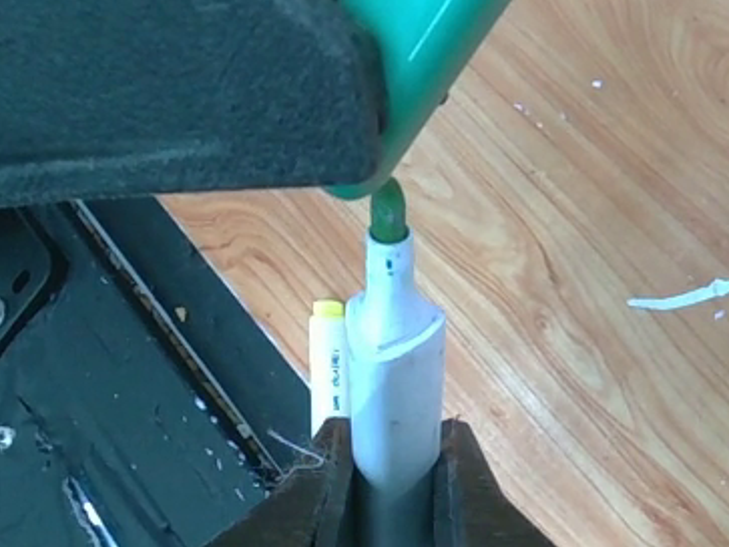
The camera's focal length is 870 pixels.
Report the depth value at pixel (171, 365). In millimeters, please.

331 millimetres

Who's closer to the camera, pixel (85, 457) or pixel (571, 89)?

pixel (571, 89)

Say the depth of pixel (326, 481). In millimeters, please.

112 millimetres

